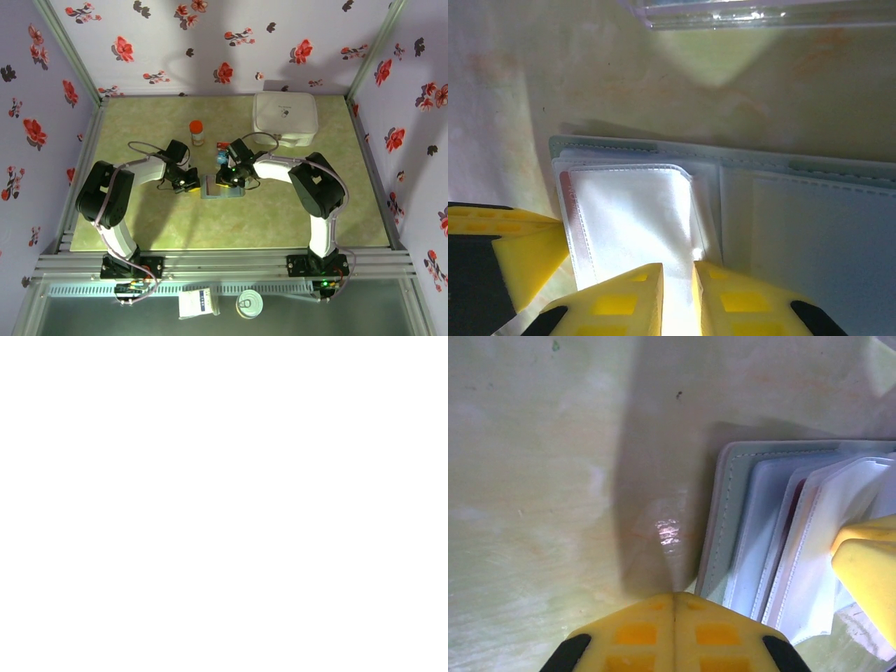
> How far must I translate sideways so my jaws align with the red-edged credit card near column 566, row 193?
Left: 0.047 metres
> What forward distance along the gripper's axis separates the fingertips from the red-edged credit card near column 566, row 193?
Approximately 0.031 metres
